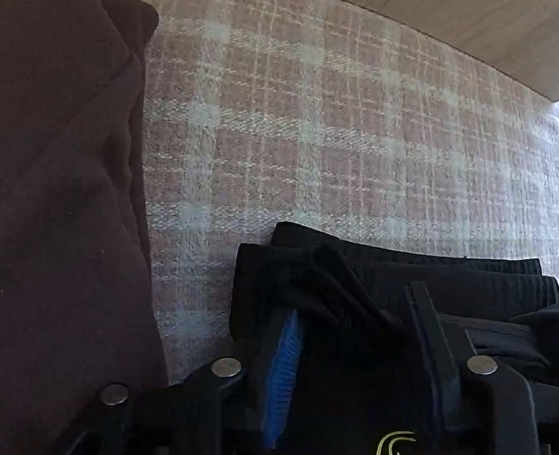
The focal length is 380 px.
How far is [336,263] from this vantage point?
0.398 feet

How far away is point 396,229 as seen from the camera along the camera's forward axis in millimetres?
150

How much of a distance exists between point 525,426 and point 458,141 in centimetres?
14.9

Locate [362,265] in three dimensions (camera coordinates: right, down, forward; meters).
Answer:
(0.031, 0.014, 0.140)

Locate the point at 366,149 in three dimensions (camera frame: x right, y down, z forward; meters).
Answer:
(0.034, -0.031, 0.147)

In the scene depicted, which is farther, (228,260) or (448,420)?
(228,260)

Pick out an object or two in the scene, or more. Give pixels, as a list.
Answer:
- black shorts (410, 288)

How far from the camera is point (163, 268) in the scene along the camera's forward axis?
0.381 feet

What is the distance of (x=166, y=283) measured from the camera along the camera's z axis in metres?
0.116

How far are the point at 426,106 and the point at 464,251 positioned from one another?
0.071 m

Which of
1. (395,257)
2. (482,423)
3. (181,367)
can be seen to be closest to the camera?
(482,423)

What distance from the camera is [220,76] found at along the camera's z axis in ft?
0.419

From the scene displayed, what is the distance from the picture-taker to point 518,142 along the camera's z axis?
7.53 inches

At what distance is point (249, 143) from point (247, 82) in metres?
0.023

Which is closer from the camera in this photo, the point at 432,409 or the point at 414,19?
the point at 432,409

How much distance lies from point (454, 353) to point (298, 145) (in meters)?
0.089

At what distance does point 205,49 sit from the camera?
126mm

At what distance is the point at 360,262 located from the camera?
14.0 cm
